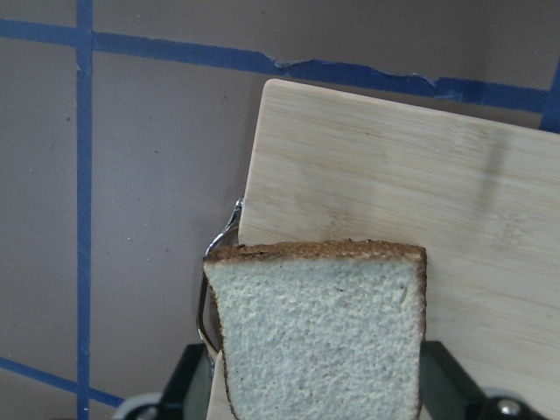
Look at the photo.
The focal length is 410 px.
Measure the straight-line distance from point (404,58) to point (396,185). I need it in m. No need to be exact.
0.06 metres

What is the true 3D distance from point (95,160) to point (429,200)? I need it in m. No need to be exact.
0.19 metres

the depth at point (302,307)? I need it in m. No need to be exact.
0.20 metres

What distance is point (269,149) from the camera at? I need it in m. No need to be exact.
0.20 metres

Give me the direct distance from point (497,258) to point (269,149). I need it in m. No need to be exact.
0.12 metres

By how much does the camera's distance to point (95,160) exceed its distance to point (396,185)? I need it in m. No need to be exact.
0.05 metres

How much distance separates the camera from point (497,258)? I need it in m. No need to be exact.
0.19 metres

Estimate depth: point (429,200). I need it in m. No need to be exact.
0.19 metres

